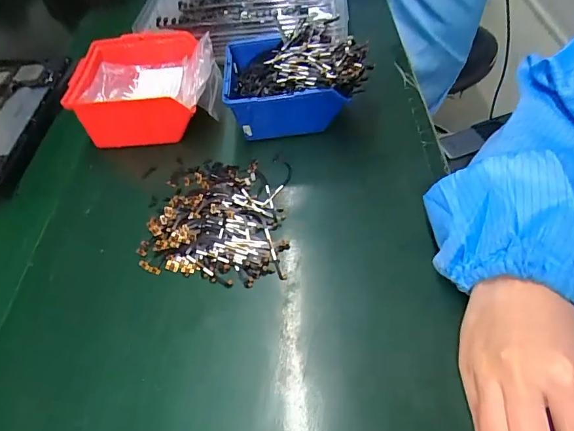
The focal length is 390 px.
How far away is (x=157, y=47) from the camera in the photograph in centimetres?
45.8

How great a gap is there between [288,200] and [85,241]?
196 mm

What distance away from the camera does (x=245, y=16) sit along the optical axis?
489 millimetres

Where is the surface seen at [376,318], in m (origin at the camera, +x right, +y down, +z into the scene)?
(0.066, 0.077, 0.296)

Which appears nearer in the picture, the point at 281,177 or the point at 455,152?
the point at 281,177

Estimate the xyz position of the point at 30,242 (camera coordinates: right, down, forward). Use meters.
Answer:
(-0.241, 0.025, 0.365)

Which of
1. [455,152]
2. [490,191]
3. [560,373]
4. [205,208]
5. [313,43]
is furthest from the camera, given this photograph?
[455,152]

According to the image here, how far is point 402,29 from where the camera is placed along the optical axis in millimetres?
712

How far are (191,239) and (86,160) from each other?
16.7cm

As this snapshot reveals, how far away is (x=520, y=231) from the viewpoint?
25.7cm

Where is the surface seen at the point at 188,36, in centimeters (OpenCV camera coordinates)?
(-11.4, -20.6, 45.4)

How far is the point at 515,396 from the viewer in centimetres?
21.1

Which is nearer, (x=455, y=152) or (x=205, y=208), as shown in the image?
(x=205, y=208)

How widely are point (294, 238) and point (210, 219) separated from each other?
0.082 meters

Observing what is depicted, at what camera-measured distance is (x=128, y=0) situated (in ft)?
2.174

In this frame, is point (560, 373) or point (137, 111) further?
point (137, 111)

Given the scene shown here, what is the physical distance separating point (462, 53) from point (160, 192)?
25.85 inches

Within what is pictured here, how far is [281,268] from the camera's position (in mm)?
331

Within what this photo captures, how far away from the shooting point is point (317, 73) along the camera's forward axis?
0.386m

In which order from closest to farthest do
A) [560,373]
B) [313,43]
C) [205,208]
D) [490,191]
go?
1. [560,373]
2. [490,191]
3. [205,208]
4. [313,43]

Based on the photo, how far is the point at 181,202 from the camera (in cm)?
38.6

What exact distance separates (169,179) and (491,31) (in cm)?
75.0

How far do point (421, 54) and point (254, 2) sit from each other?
0.386m
